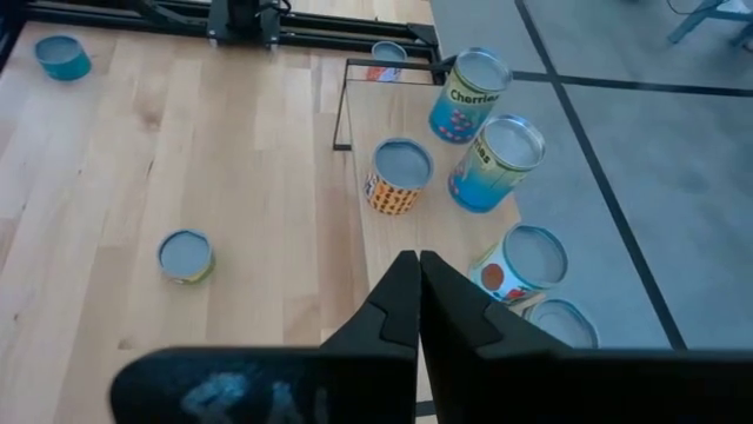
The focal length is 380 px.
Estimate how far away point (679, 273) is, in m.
1.736
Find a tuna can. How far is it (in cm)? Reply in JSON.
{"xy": [401, 172], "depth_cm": 39.7}
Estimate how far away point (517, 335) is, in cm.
6.2
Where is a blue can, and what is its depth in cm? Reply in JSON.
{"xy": [59, 51], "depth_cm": 58.8}
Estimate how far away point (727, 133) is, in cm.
233.0
